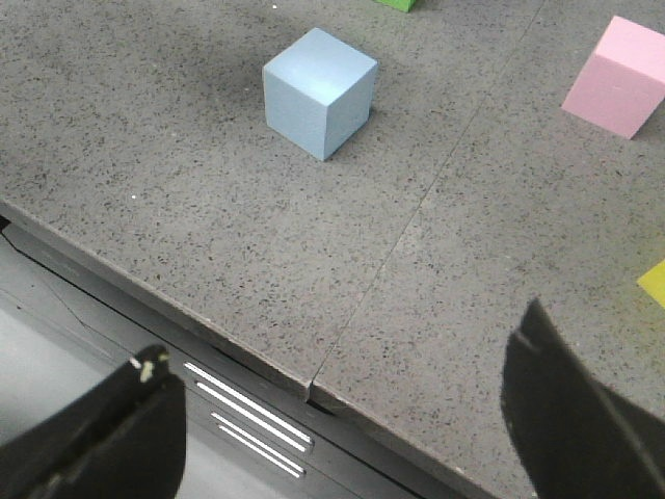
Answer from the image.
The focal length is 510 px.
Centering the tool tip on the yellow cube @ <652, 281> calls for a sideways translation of 22 cm to the right.
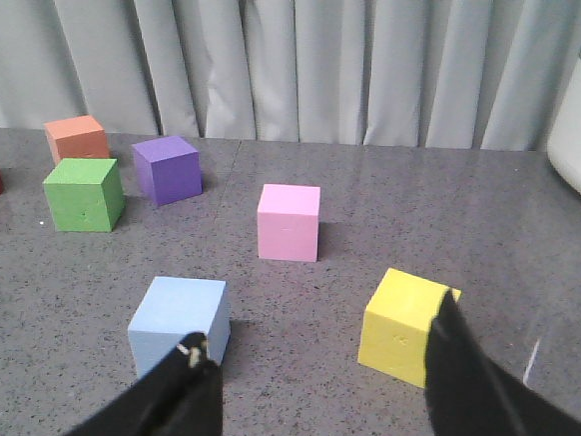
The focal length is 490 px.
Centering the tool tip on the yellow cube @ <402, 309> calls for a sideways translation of 7 cm to the right.
